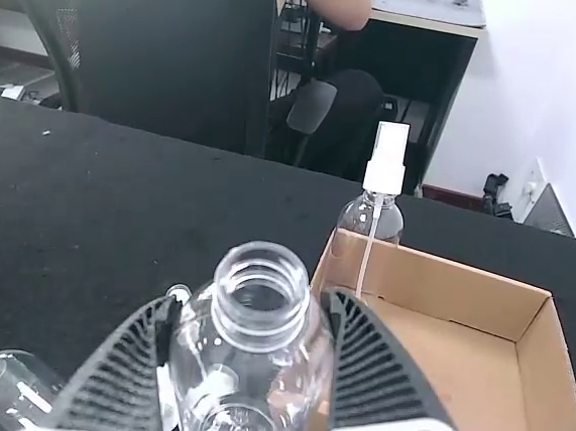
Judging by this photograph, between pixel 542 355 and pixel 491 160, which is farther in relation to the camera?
pixel 491 160

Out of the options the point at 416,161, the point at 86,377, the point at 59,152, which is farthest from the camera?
the point at 416,161

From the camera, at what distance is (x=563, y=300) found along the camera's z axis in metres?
0.37

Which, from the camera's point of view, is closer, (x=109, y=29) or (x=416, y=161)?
(x=109, y=29)

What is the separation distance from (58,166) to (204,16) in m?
0.31

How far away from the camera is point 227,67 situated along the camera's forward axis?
0.63 metres

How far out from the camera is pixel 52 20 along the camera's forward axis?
64.7cm

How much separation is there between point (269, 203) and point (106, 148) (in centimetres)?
16.6

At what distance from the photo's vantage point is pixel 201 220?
37.7 centimetres

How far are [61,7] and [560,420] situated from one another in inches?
28.93

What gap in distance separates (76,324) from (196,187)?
0.16 meters

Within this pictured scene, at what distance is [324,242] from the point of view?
0.38 metres

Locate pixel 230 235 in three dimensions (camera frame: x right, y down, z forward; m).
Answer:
(-0.047, 0.016, 0.369)

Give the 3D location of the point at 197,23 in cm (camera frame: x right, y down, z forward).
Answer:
(-12.0, -25.4, 60.9)

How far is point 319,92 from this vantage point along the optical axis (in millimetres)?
836

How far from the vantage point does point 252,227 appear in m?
0.38

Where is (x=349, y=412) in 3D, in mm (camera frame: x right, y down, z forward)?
(12, 38, 88)

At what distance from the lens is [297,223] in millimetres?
392

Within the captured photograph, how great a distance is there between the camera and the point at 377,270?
11.74 inches

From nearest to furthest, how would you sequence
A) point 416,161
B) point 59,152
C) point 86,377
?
point 86,377, point 59,152, point 416,161

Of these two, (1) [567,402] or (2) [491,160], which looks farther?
(2) [491,160]

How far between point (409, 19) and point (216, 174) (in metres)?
0.75

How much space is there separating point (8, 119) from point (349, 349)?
0.47 metres
